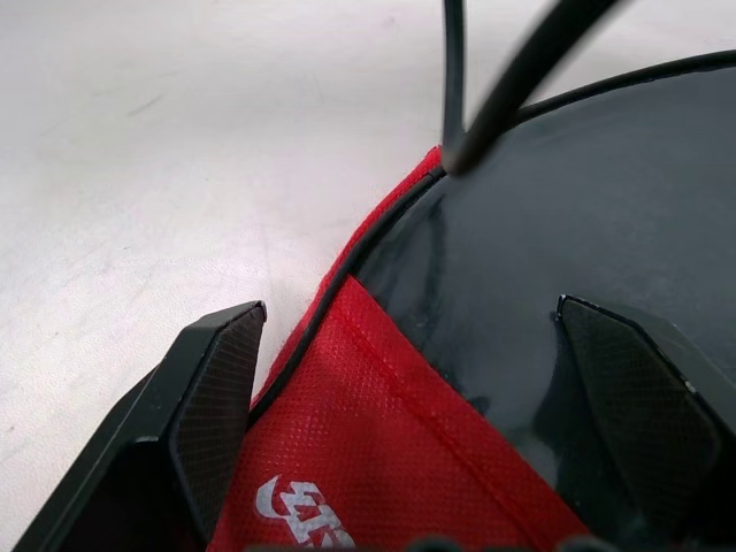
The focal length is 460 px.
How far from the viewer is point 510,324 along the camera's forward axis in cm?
10.3

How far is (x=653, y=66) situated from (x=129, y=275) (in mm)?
172

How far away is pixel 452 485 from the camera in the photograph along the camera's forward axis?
87 millimetres

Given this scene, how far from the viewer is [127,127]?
0.174 metres

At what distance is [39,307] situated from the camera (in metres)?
0.128

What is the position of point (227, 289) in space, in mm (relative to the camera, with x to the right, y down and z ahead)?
(-37, 4, 125)

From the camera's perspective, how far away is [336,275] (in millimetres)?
121

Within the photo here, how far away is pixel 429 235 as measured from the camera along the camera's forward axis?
0.113 meters

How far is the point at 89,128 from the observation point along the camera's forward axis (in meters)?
0.176

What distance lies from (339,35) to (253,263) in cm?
11.8

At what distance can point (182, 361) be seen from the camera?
0.231ft

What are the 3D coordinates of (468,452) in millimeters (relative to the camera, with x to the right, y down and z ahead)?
(21, 35, 89)

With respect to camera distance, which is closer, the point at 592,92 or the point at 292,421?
the point at 292,421

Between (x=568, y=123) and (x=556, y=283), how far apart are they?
0.050m

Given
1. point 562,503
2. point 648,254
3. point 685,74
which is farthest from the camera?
point 685,74

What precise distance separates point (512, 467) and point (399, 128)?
0.359ft

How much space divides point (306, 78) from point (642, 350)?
153 millimetres

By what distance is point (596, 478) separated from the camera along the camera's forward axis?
0.283 ft

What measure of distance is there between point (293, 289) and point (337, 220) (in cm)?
2.5

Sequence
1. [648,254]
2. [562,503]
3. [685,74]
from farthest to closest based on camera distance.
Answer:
[685,74]
[648,254]
[562,503]

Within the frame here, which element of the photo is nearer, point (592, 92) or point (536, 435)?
point (536, 435)

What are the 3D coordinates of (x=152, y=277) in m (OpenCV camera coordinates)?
(-0.061, 0.001, 0.131)

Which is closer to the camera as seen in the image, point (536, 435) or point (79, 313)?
point (536, 435)
